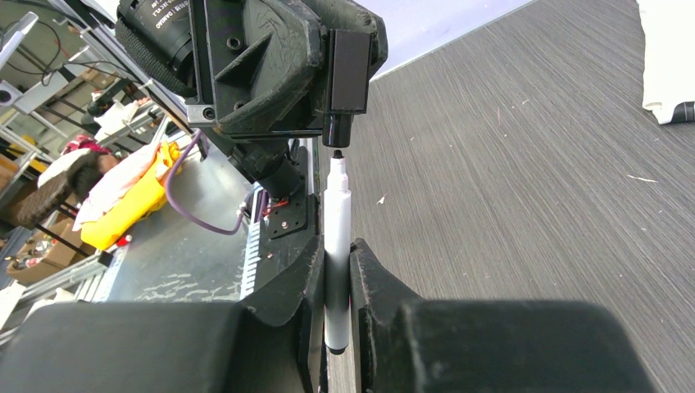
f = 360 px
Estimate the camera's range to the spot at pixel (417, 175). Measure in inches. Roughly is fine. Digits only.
20
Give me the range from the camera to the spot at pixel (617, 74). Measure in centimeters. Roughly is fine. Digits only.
45
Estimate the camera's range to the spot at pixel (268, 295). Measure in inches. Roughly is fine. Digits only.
3
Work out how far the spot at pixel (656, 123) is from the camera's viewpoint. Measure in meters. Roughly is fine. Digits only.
0.39
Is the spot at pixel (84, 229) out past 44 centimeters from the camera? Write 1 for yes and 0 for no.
1
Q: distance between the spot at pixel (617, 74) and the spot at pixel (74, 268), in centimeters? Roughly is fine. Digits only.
106
